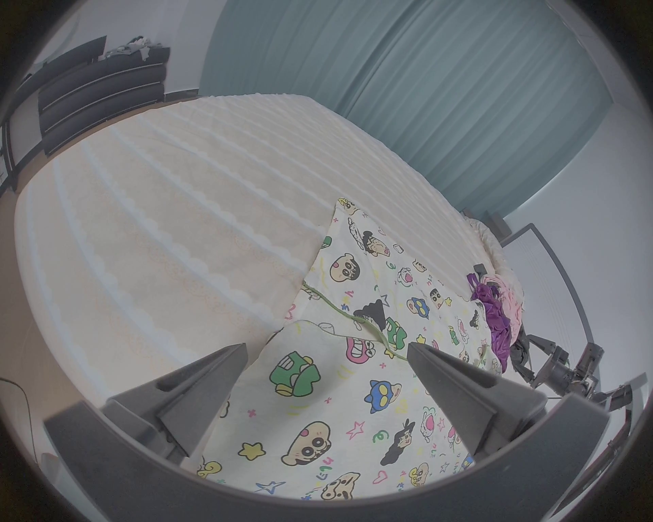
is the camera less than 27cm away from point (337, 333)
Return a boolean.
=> True
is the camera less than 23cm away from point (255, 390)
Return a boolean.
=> True
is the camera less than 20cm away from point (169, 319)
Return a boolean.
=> True
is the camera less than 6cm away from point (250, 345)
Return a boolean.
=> False
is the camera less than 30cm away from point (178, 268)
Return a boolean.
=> True
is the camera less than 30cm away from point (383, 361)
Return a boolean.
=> True
